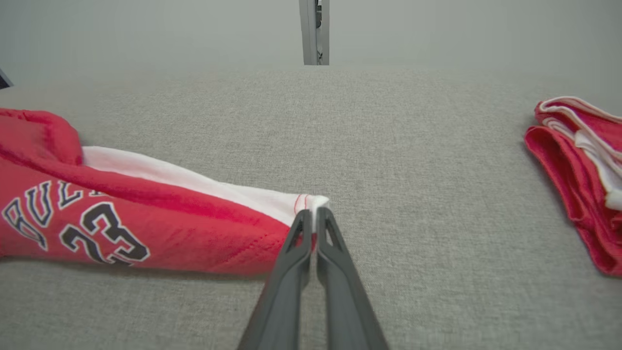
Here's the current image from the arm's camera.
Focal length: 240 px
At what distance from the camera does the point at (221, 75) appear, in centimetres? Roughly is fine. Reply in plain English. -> The point at (221, 75) has a depth from the camera of 32 cm.
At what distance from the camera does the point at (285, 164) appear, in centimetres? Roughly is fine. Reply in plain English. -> The point at (285, 164) has a depth from the camera of 18 cm.
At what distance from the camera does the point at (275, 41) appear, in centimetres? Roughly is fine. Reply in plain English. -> The point at (275, 41) has a depth from the camera of 57 cm.
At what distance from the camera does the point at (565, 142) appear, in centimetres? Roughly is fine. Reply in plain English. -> The point at (565, 142) has a depth from the camera of 16 cm.
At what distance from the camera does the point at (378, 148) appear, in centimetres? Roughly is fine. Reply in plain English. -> The point at (378, 148) has a depth from the camera of 19 cm.
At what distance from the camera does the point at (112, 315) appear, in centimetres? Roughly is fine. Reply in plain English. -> The point at (112, 315) has a depth from the camera of 12 cm.
